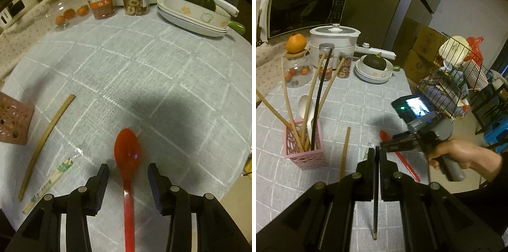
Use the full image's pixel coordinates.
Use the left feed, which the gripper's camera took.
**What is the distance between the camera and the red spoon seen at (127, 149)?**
4.7 inches

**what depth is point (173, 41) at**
6.2 inches

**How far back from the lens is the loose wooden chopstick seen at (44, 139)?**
5.7 inches

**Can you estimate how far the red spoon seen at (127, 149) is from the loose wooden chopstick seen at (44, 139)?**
4.8 inches

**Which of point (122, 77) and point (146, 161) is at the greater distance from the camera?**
point (122, 77)

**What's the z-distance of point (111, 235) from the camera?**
4.1 inches

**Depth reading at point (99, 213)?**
4.5 inches

